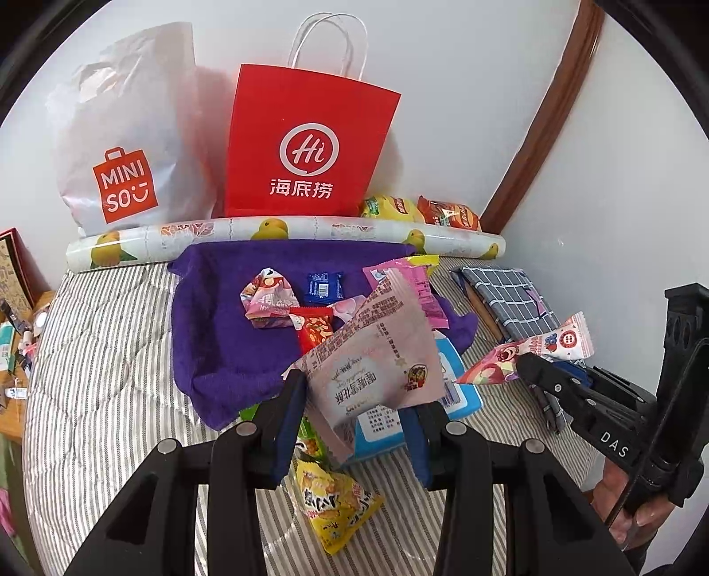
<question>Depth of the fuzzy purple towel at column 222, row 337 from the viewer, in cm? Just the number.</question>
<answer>27.5</answer>
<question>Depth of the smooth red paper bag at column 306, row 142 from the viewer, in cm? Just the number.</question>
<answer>32.2</answer>
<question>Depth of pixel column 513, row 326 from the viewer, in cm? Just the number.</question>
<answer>37.9</answer>
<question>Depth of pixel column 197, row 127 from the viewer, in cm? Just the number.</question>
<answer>26.8</answer>
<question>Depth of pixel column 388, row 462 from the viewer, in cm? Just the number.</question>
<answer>23.5</answer>
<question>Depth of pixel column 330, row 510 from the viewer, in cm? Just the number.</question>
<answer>15.8</answer>
